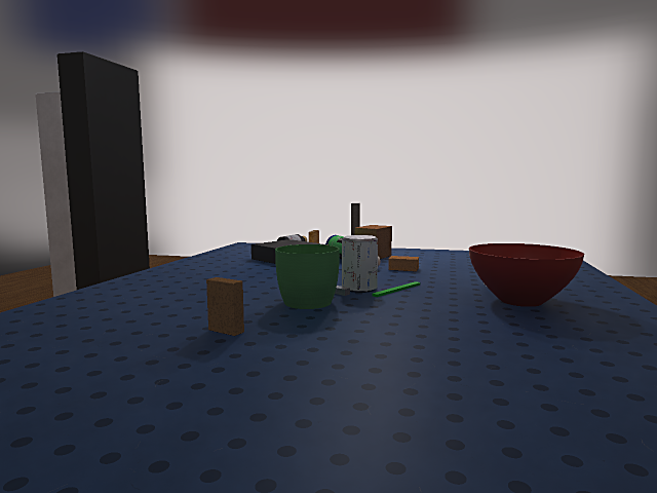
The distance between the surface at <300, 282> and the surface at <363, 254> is 17.8 cm.
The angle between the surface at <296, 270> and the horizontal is 87 deg.
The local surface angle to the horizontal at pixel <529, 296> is 48 deg.
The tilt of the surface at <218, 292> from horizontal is 90 deg.
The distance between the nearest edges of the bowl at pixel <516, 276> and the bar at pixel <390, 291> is 13.7 cm.
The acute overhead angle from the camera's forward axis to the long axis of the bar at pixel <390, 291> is 45 deg.
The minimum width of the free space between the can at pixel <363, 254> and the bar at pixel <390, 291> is 2.1 cm.
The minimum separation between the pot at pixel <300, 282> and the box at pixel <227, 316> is 13.1 cm.
